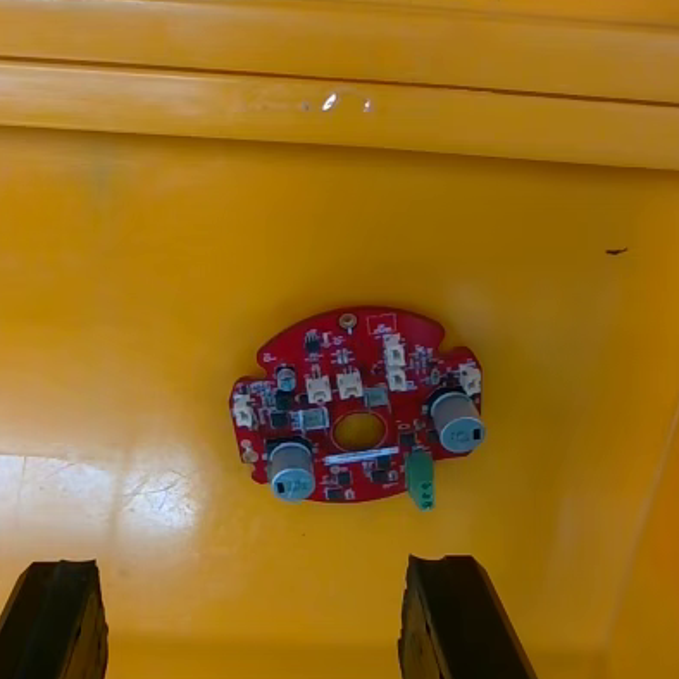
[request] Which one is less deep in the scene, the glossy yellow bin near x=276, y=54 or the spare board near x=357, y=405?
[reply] glossy yellow bin
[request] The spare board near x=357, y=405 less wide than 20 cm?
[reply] yes
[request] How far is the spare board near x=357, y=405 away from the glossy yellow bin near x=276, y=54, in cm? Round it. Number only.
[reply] 14
